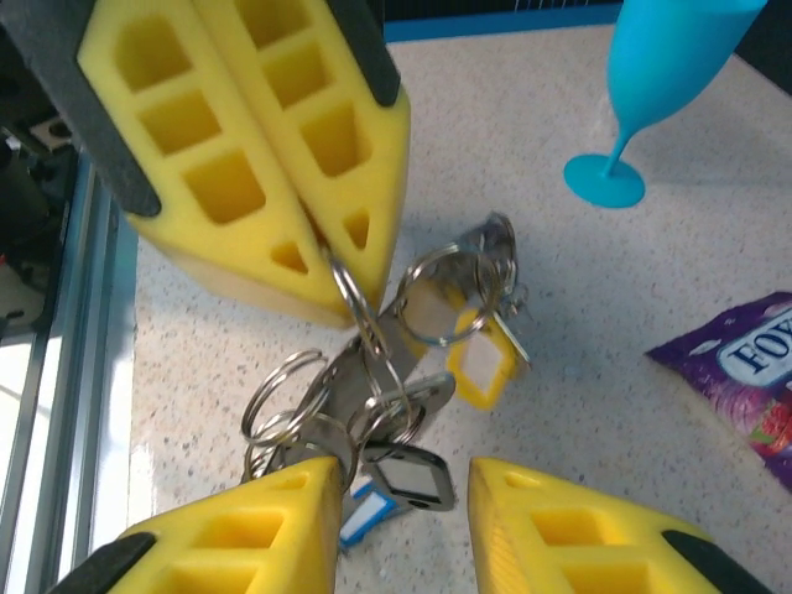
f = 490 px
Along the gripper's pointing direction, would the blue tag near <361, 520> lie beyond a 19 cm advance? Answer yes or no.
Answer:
No
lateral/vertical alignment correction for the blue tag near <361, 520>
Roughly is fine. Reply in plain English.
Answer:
Roughly 2 cm to the left and 15 cm down.
